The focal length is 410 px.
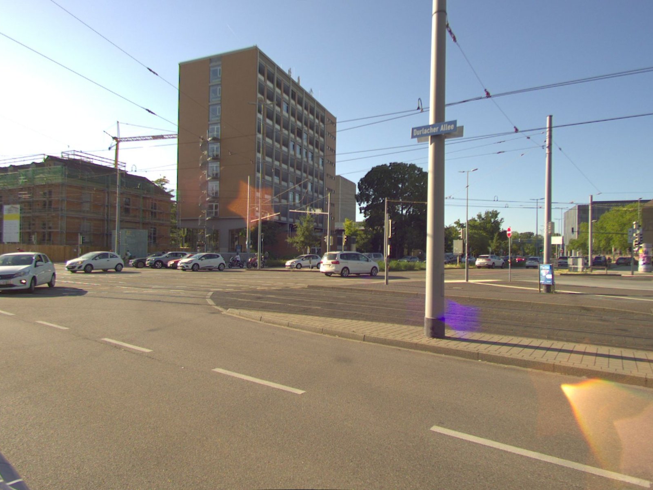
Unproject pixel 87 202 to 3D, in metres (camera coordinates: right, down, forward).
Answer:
(-33.54, -5.83, 55.44)

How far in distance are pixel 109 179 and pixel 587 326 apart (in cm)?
6041

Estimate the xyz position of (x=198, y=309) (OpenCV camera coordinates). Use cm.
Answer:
(-363, 178, 1139)

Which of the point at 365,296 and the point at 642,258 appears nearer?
the point at 365,296

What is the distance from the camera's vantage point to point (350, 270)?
2758cm

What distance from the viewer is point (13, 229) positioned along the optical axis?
4961cm

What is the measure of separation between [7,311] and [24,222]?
57197mm

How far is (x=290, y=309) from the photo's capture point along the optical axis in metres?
12.0

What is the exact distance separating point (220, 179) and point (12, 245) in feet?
117

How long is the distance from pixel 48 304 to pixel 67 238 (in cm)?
4864

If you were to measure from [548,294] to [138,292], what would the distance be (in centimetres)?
1705

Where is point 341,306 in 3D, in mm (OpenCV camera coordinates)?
(453, 1897, 12954)

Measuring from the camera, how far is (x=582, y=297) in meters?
16.3

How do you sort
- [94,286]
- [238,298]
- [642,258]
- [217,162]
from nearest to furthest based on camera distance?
[238,298] → [94,286] → [642,258] → [217,162]

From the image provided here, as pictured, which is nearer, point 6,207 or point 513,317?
point 513,317

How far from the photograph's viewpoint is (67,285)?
1852 cm

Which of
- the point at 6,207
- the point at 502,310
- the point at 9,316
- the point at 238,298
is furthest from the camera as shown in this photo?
the point at 6,207

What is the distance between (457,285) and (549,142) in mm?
8136

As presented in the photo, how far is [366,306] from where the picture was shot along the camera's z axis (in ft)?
43.2

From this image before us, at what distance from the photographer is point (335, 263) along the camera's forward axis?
26759mm

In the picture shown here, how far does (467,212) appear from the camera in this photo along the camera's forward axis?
53.4 meters

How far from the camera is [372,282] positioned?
23.1m

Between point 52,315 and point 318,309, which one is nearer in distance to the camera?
point 52,315
